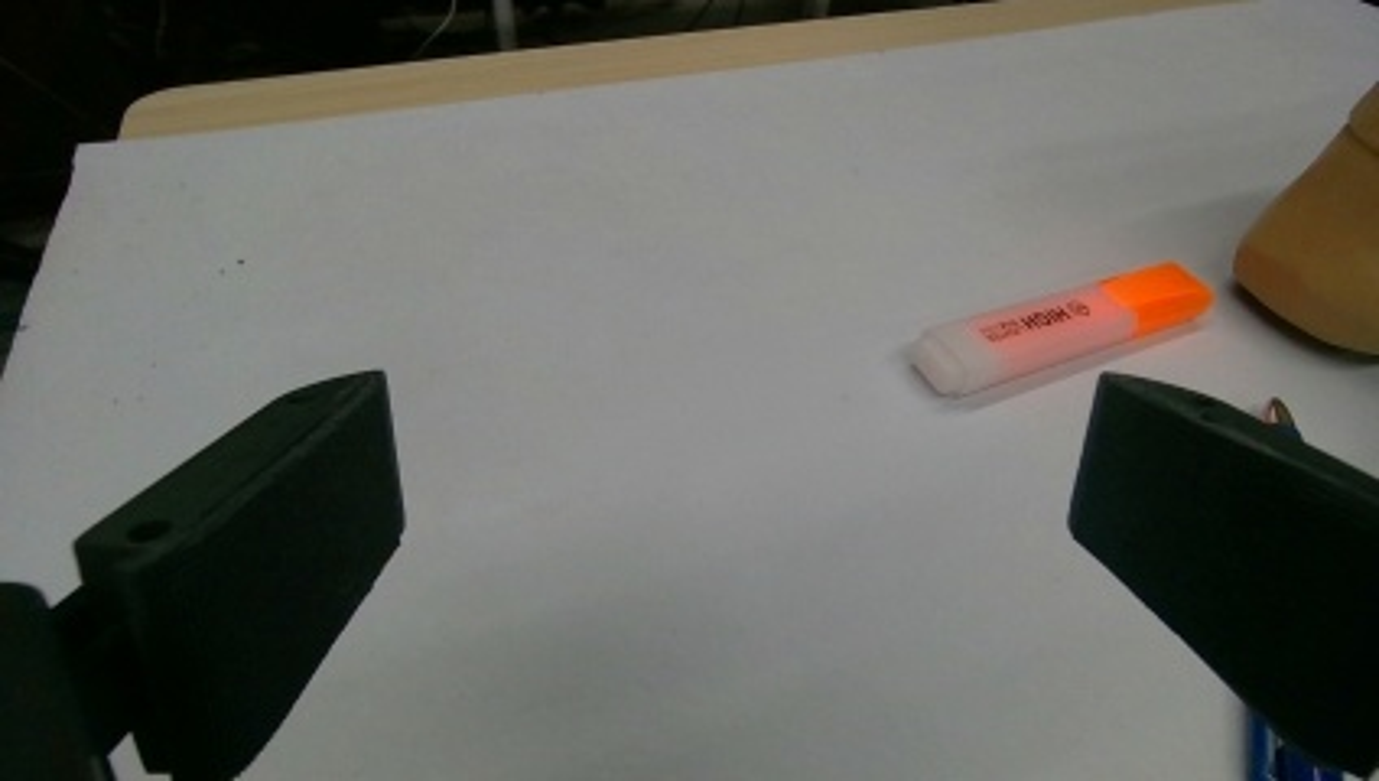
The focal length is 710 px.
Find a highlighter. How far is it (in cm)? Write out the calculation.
Pixel: (1068, 327)
Edge pixels: (1053, 296), (1072, 362)
Apparent size = sqrt((1072 - 1053)**2 + (362 - 296)**2) = 69 px
Real size ~ 2.4 cm
Depth = focal length * real size / apparent size = 710 * 2.4 / 69 = 24.7 cm
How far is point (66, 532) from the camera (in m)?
0.182
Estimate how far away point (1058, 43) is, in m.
0.428
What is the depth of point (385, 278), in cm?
25.4
